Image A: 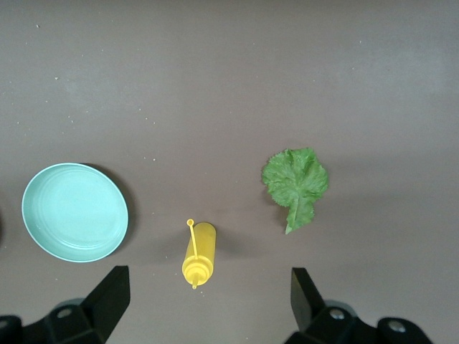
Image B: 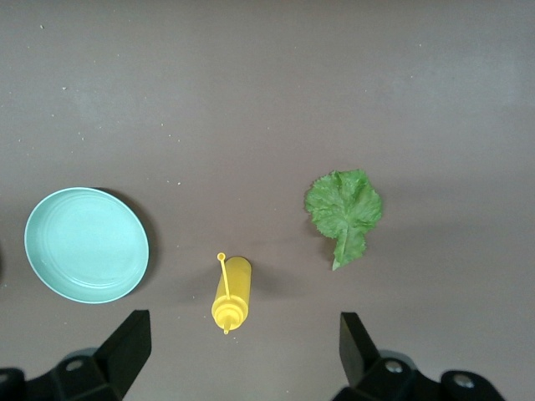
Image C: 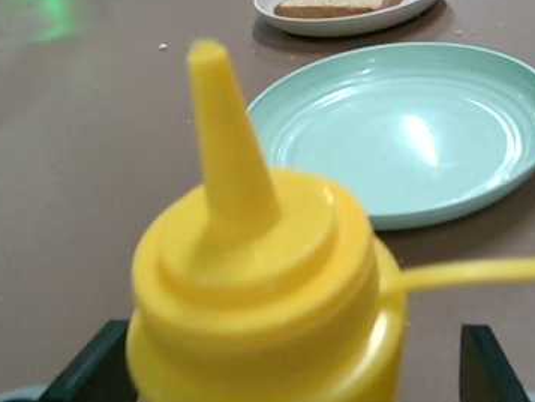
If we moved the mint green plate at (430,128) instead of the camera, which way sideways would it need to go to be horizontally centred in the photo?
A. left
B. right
A
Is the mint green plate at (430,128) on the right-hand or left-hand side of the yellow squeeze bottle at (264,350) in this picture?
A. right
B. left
A
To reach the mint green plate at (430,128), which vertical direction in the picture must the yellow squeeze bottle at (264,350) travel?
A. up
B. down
A
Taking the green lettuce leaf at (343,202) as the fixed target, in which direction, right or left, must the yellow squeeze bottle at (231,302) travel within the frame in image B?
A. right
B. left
A
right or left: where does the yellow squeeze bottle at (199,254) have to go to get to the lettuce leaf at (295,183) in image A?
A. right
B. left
A
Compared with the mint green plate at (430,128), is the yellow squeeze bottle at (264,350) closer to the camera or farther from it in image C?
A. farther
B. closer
B
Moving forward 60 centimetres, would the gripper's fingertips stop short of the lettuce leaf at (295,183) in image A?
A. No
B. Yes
A
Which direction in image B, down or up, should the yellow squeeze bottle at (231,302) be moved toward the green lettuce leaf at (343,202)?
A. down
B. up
B
